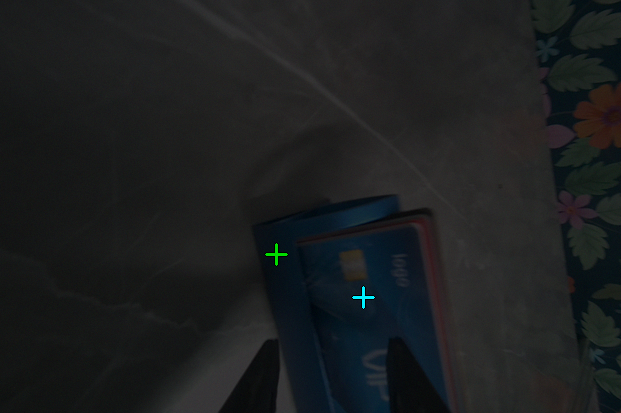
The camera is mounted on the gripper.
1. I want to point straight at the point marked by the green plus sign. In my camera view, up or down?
It has to go up to point at the point marked by the green plus sign.
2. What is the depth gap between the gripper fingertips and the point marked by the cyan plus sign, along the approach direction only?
Looks like 0.015 m.
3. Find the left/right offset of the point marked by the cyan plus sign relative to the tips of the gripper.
About 0.010 m to the right, I think.
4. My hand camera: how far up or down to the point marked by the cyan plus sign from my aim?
Roughly 0.010 m up.
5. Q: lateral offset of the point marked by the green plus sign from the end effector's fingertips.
It's 0.023 m to the left.
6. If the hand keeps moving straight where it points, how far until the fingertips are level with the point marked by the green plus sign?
I'd say 0.028 m.
